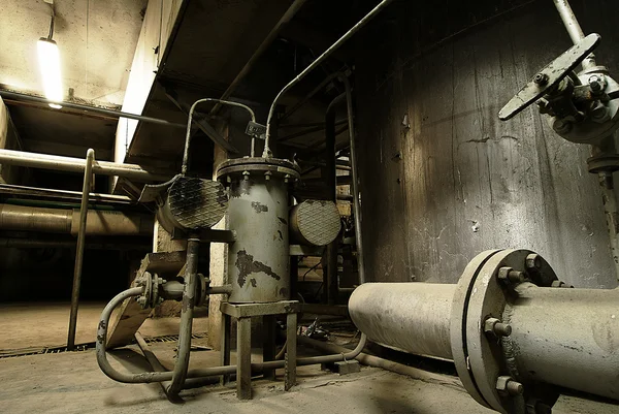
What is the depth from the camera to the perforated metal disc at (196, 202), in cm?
180.3
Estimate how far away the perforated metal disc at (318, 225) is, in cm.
206.4
